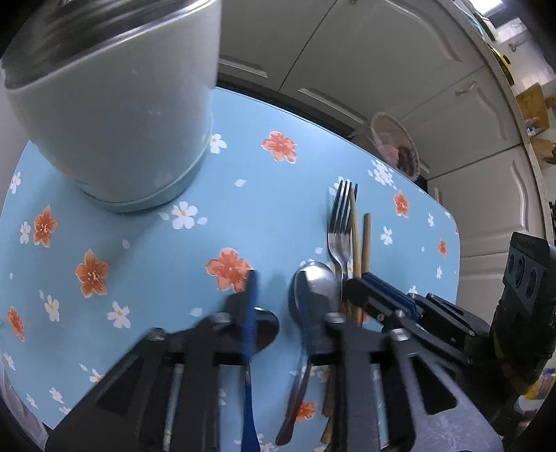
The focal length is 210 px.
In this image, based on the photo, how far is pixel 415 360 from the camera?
0.055 metres

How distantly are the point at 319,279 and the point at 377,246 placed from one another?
0.074m

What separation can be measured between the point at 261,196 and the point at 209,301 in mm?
81

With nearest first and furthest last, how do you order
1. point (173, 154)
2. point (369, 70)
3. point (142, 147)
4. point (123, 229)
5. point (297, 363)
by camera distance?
point (142, 147), point (173, 154), point (123, 229), point (297, 363), point (369, 70)

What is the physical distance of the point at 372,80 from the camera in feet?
1.787

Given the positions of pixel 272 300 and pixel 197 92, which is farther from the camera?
pixel 272 300

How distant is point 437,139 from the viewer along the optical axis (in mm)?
674

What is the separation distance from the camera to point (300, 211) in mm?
162

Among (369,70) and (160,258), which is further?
(369,70)

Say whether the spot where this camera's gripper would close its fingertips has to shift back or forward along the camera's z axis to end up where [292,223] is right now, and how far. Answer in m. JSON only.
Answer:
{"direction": "forward", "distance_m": 0.028}

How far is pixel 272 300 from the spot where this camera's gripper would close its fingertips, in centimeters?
2.1

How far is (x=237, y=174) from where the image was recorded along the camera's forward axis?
150mm

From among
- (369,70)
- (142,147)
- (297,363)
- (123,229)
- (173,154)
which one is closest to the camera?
(142,147)

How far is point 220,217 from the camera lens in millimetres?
141

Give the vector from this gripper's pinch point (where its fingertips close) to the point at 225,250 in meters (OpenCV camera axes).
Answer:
(-0.033, -0.019, 0.008)

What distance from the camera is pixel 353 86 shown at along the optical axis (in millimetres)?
602

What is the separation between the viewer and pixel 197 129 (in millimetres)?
92

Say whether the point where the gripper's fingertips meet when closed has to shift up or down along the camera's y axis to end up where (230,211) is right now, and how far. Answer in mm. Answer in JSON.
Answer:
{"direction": "up", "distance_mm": 45}

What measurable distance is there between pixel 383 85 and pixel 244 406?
85.3 centimetres

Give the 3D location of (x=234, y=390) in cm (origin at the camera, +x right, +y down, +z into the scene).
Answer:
(-3.0, 11.9, 12.2)

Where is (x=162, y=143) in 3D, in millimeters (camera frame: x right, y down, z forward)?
(-46, -34, 74)

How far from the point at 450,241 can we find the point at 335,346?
1.021ft

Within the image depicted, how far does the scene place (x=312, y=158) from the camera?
0.573 ft

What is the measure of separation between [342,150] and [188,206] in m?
0.146

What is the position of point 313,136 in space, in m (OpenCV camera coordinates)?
(0.035, -0.082, 0.180)

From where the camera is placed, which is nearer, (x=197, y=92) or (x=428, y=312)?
(x=197, y=92)
